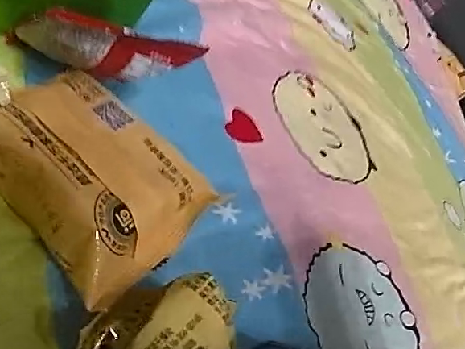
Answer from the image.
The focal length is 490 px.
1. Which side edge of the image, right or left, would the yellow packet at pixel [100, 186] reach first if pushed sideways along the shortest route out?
Left.
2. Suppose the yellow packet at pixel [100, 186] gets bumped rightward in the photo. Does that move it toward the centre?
Yes.
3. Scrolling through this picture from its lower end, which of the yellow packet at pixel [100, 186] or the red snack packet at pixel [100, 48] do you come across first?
The yellow packet.
